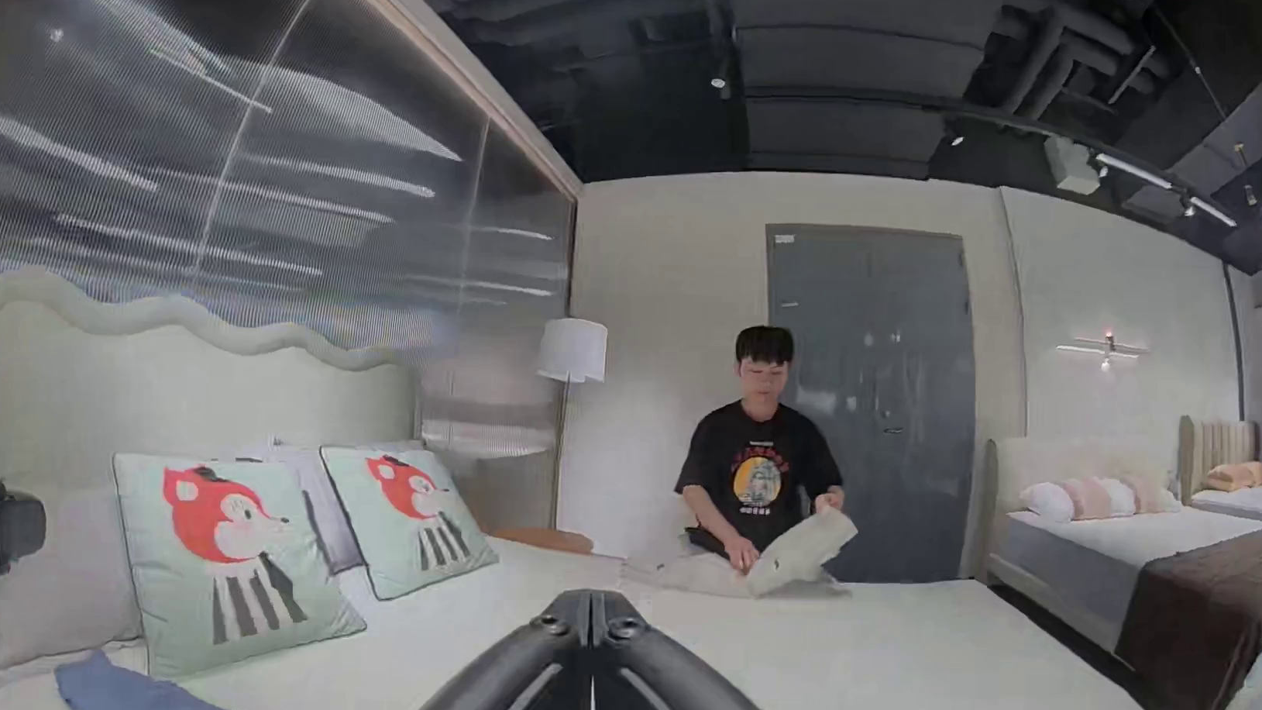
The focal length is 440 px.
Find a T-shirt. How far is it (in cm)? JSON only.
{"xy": [750, 465], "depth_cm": 138.5}
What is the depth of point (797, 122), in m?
2.163
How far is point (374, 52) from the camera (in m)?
1.234
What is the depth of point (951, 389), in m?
2.252
